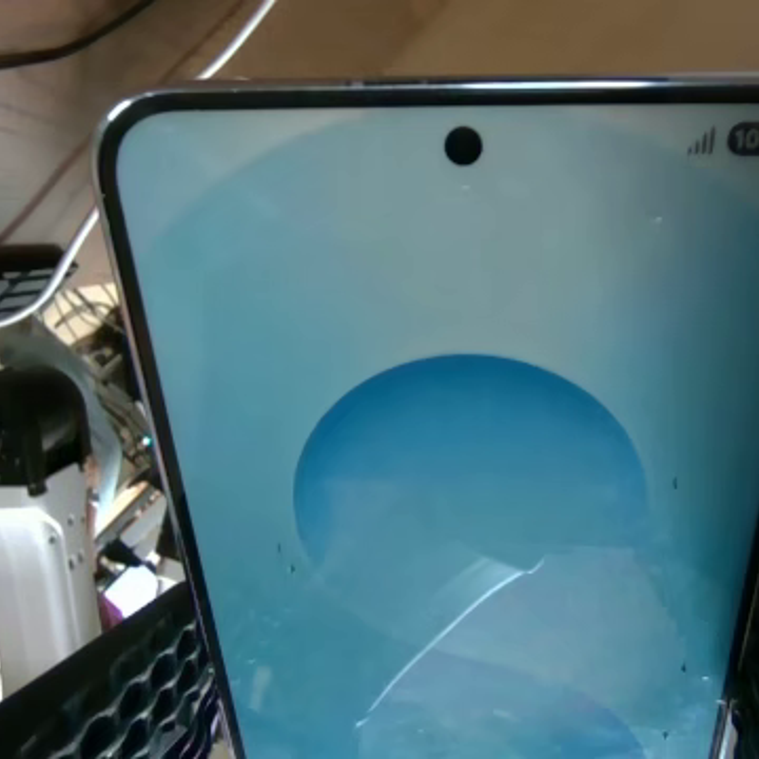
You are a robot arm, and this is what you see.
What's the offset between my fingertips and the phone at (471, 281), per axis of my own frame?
The move is 0.002 metres right, 0.050 metres up and 0.001 metres back.
